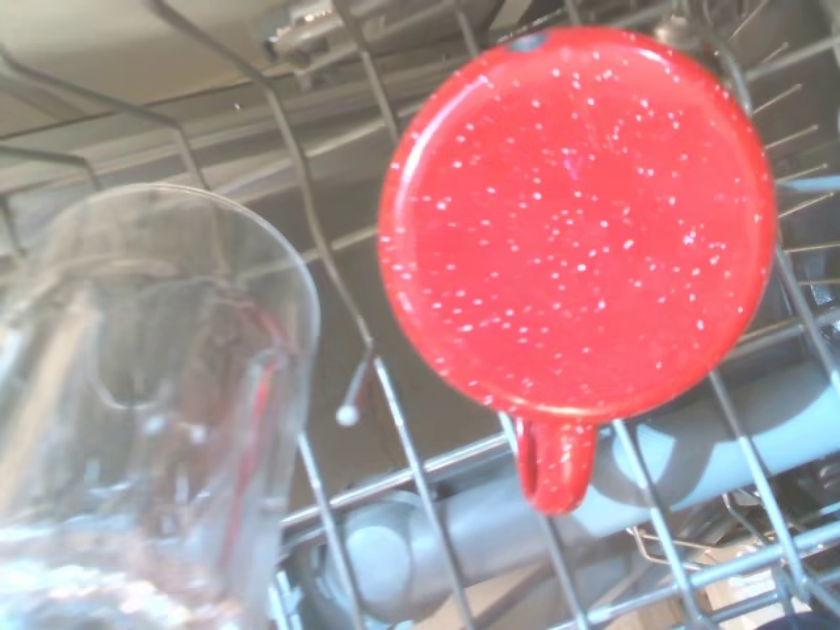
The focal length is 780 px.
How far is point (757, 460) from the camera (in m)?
0.240
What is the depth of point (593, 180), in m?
0.158
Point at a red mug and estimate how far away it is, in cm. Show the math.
Position in the image: (578, 223)
Edges: (434, 371), (718, 84)
Size in the image = √((718 - 434)² + (371 - 84)²) = 404 px
Real size ≈ 8.0 cm
Depth = focal length × real size / size in the image = 780 × 8.0 / 404 = 15.4 cm
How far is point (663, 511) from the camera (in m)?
0.246
